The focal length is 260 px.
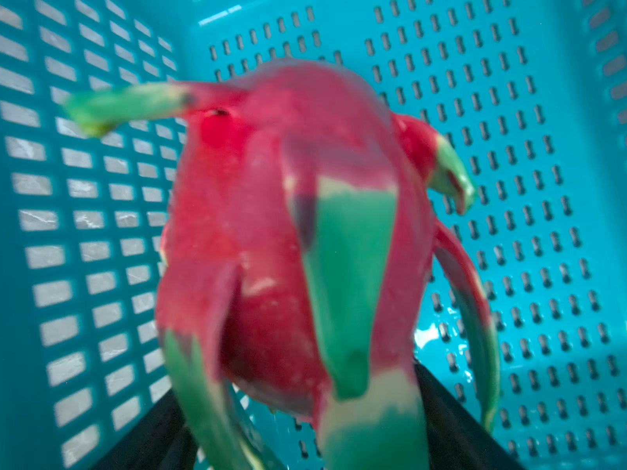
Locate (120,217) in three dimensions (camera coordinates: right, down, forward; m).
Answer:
(-0.075, -0.006, 0.101)

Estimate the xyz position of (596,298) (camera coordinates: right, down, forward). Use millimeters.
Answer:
(140, 29, 134)

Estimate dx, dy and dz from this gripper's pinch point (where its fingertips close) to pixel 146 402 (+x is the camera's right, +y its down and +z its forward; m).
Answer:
(-0.058, 0.009, 0.001)

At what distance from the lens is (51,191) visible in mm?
82

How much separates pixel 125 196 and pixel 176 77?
0.082m

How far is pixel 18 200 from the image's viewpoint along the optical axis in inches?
2.92

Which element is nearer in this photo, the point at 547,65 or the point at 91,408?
the point at 91,408

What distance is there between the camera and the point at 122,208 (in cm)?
10.3

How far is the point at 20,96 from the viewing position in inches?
3.12

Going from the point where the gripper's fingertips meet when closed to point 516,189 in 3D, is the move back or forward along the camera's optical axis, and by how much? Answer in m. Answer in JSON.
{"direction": "forward", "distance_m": 0.042}

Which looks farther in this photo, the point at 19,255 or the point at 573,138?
the point at 573,138

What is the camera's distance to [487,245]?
0.140 metres

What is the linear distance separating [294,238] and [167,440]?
6.1 centimetres

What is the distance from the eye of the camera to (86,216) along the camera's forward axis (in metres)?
0.090

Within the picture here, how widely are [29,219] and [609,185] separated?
0.231 metres

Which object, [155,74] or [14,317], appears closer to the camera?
[14,317]

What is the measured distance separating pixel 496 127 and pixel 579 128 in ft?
0.120

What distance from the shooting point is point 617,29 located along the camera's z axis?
113mm

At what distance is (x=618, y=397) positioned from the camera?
13.3cm

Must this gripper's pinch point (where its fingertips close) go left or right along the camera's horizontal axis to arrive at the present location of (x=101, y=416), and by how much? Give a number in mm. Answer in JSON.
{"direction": "left", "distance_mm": 63}

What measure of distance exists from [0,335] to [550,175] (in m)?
0.217

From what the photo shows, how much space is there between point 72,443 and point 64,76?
0.371 ft

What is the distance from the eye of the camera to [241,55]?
15.6cm

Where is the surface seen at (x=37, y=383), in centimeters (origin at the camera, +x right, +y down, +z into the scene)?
(-7.4, 3.7, 7.0)

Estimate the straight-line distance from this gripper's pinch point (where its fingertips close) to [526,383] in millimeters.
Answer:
121
